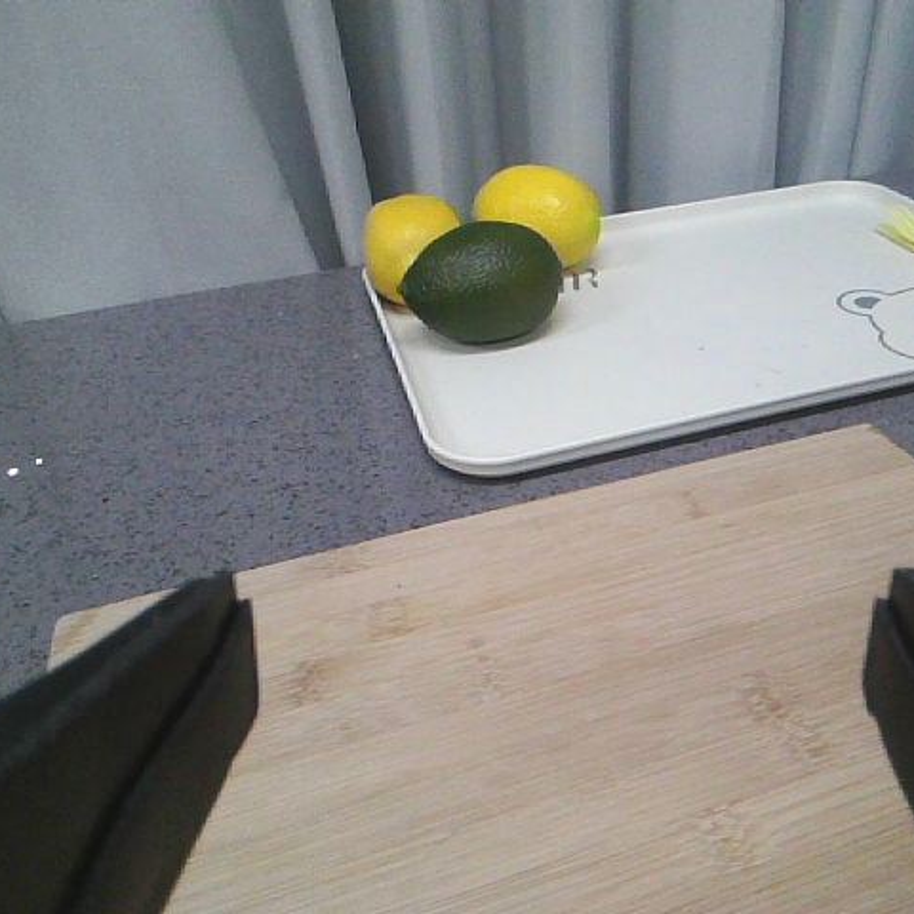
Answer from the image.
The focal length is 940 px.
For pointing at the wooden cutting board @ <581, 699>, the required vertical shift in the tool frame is down.
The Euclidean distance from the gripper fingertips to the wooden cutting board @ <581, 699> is 17.5 cm.
